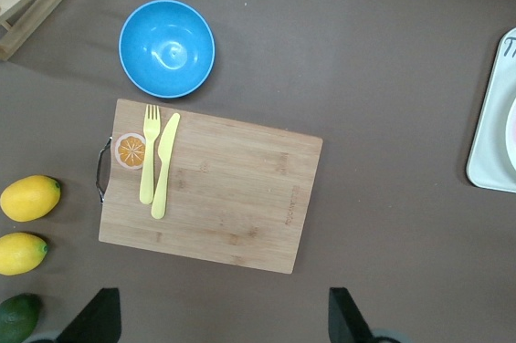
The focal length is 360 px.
If the gripper moves 90 centimetres in the direction it points, is it still short of the orange @ column 130, row 146, or not?
=> no
Going by the picture from the wrist, should the gripper shift up or shift down to point at the yellow knife @ column 166, row 141? Reply in plain English.
=> Aiming the end effector at the yellow knife @ column 166, row 141 requires, in the camera image, a move up.
Fingertips to the wooden cutting board @ column 241, row 176, what's the distance? Answer in centimeters. Reply in plain English.
=> Measured from the fingertips, the wooden cutting board @ column 241, row 176 is 41.1 centimetres away.
Work out how far left or right the orange @ column 130, row 146 is from the claw. Answer in centimeters. Reply in plain English.
=> The lateral move that lines the hand up with the orange @ column 130, row 146 is 17.6 centimetres left.
Can you tell how far the yellow knife @ column 166, row 141 is from the camera? Answer in centimeters. Reply in plain English.
=> The picture puts the yellow knife @ column 166, row 141 at a depth of 55.7 centimetres.
The yellow knife @ column 166, row 141, left of the hand or right of it? Reply in plain English.
=> To center on the yellow knife @ column 166, row 141, the arm must translate left.
